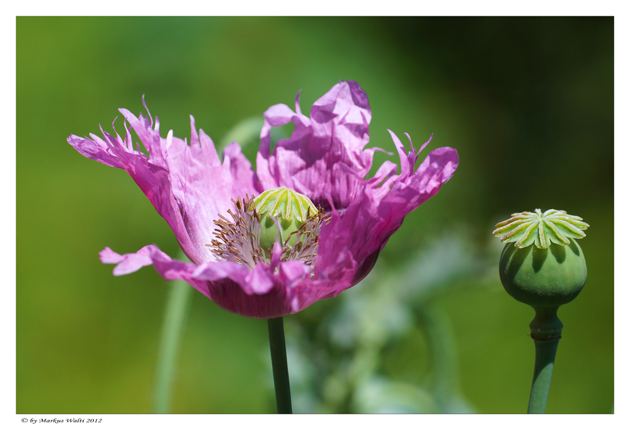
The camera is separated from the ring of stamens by 0.253m.
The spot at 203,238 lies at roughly 0.251m from the camera.
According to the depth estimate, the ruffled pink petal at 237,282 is 0.209m from the camera.
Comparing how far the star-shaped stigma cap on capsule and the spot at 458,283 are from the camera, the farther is the spot at 458,283.
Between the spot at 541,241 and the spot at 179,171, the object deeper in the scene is the spot at 179,171.
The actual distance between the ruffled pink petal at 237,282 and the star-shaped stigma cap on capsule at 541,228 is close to 0.075m.
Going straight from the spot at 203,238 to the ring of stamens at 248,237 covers 0.013m.
